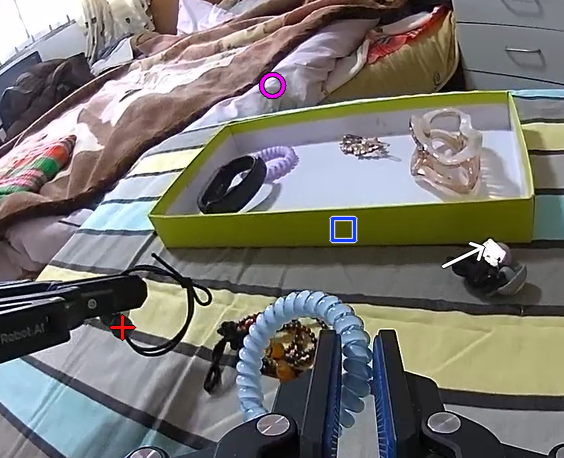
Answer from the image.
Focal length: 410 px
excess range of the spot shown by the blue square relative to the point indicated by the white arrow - 0.048 m
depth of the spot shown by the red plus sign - 0.213 m
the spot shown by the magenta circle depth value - 0.752 m
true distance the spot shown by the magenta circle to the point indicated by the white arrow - 0.629 m
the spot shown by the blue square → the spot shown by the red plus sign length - 0.142 m
